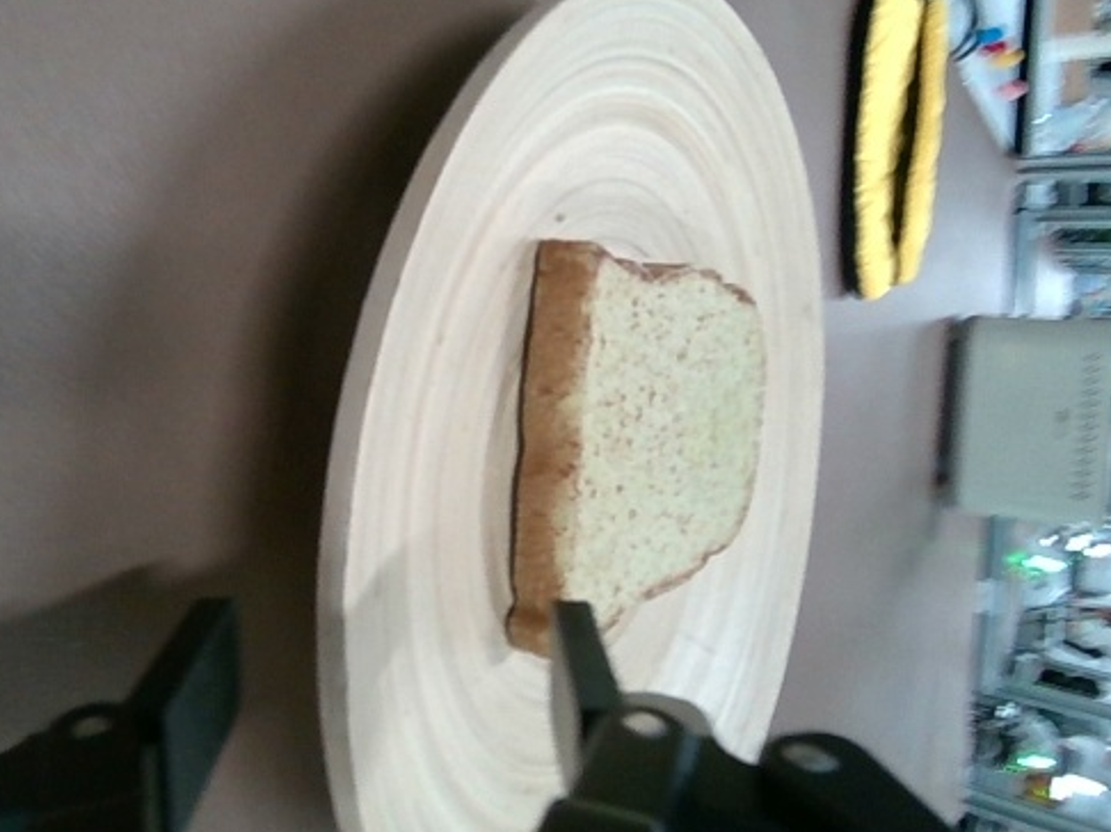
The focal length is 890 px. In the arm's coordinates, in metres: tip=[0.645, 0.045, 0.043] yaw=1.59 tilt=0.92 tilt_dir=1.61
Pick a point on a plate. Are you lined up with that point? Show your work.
Plate: at (625, 129)
Going straight down, the gripper lands at: (358, 667)
Offset right in the image ≈ 0.131 m
Offset up in the image ≈ 0.119 m
Image right, in the arm's axes = (cos(yaw), sin(yaw)) = (cos(1.59), sin(1.59)) = (-0.019, 1.000)
Image up, in the arm's axes = (-sin(yaw), cos(yaw)) = (-1.000, -0.019)
Move = offset right * image right + offset up * image up = 0.131 * (-0.019, 1.000) + 0.119 * (-1.000, -0.019) = (-0.121, 0.129) m
Target = tip + move = (0.645, 0.045) + (-0.121, 0.129) = (0.524, 0.174) m
Length of the move = sqrt((-0.121)^2 + 0.129^2) = 0.177 m
Lined up (within 0.02 m)? 0.177 >= 0.02, so no
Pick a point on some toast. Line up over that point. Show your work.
Toast: at (645, 451)
Going straight down, the gripper lands at: (358, 667)
Offset right in the image ≈ 0.138 m
Offset up in the image ≈ 0.018 m
Image right, in the arm's axes = (cos(yaw), sin(yaw)) = (cos(1.59), sin(1.59)) = (-0.019, 1.000)
Image up, in the arm's axes = (-sin(yaw), cos(yaw)) = (-1.000, -0.019)
Move = offset right * image right + offset up * image up = 0.138 * (-0.019, 1.000) + 0.018 * (-1.000, -0.019) = (-0.021, 0.138) m
Target = tip + move = (0.645, 0.045) + (-0.021, 0.138) = (0.624, 0.183) m
Length of the move = sqrt((-0.021)^2 + 0.138^2) = 0.140 m
Lined up to begin with (within 0.02 m)? 0.140 >= 0.02, so no
